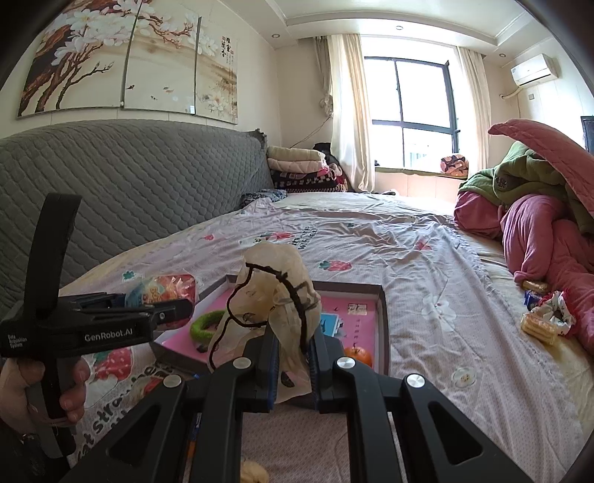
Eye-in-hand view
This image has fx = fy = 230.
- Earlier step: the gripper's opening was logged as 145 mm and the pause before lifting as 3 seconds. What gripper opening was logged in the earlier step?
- The logged gripper opening was 145 mm.
- how far the surface at (395, 279) from the spot located at (270, 293)
- 40.0 cm
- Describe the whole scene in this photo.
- A bedroom is seen from just behind a black gripper, which is holding up a cream, see-through item with dark trim over a bed with a pale floral sheet. A framed pink board with a few small items sits on the bed, and crumpled pink and green bedding is piled on the right. Behind it are a grey quilted headboard, flower pictures on the wall and a bright window with cream curtains.
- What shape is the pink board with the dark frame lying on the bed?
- Rectangular
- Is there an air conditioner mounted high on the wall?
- Yes, there is.
- Need to know how much deeper the surface at (297, 166) is than the surface at (395, 279).
- 144.8 cm
